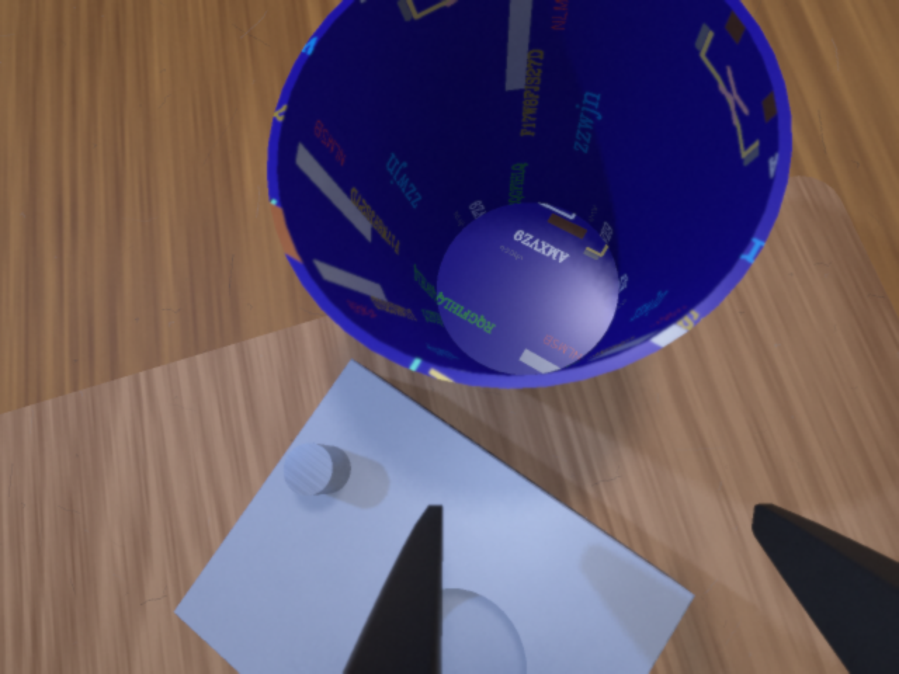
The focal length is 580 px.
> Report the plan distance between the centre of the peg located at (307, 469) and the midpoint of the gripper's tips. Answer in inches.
2.7
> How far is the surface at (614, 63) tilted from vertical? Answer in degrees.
10
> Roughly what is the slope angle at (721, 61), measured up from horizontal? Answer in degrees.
80
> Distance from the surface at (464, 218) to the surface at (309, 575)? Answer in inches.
4.7
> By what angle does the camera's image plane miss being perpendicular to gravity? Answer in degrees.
16
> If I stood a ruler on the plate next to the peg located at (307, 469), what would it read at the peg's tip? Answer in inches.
0.6
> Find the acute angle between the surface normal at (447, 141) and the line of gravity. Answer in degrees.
80
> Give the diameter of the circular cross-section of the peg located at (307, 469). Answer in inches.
0.5
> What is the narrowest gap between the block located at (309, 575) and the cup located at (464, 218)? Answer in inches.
0.6
